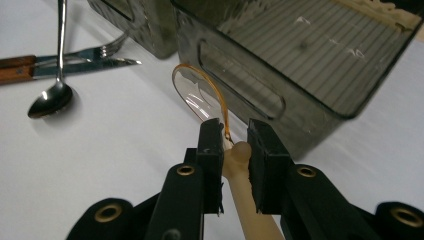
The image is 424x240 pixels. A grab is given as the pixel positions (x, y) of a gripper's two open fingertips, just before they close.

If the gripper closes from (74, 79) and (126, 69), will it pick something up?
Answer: No

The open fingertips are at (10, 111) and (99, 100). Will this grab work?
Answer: Yes

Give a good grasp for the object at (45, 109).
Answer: [[31, 100], [85, 103]]

